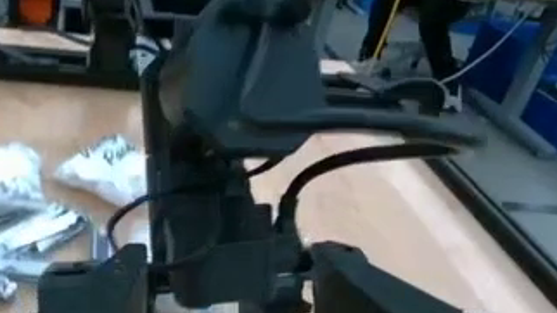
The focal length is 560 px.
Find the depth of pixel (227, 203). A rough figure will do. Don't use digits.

twenty-eight centimetres

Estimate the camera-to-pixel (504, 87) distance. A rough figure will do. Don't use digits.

three hundred forty centimetres

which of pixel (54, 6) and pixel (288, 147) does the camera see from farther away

pixel (54, 6)

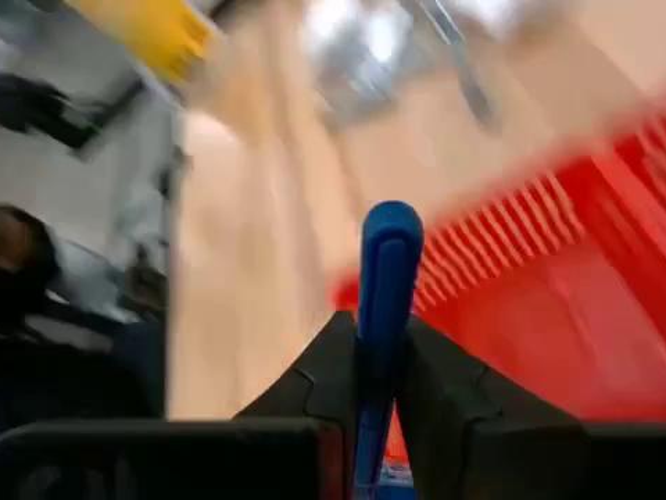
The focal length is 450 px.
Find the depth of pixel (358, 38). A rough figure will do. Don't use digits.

forty-three centimetres

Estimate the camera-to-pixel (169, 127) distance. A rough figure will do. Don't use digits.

sixty-two centimetres

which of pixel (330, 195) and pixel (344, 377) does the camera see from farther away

pixel (330, 195)

